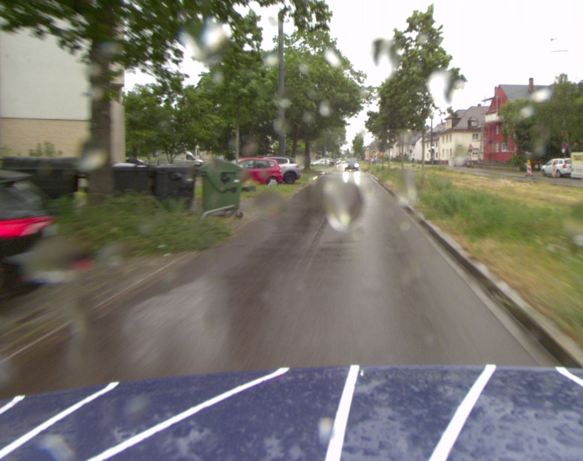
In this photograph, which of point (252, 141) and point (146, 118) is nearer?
point (146, 118)

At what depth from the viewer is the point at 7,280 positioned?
415cm

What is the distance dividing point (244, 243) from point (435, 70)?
10738mm

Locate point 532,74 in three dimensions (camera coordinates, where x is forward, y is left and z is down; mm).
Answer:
(50479, -34780, -21892)

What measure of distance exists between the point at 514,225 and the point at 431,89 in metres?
9.04

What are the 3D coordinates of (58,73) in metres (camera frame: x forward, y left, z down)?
(20.12, 10.80, -7.54)

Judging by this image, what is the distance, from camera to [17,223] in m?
4.34

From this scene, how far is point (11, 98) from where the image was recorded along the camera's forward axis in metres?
19.8

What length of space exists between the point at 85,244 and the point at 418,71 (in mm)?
12206

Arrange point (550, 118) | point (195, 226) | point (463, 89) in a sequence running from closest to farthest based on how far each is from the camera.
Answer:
point (195, 226)
point (463, 89)
point (550, 118)

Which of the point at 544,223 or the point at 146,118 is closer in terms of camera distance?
the point at 544,223

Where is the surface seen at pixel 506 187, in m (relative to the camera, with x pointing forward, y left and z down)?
(18.37, -10.69, -2.02)

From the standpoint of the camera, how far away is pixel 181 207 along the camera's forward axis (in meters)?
9.53

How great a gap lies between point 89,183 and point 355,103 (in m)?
25.2

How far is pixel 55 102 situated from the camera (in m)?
20.3

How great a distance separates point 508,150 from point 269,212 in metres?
51.5

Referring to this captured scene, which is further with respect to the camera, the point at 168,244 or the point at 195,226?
the point at 195,226

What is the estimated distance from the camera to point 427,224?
8665 millimetres

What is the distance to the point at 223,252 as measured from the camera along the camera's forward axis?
7793 millimetres

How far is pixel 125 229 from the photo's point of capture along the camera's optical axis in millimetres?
7234

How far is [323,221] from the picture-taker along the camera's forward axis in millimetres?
10567

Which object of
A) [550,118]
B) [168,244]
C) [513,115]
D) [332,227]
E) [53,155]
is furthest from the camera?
[513,115]

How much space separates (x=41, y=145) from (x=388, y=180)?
16.9 metres
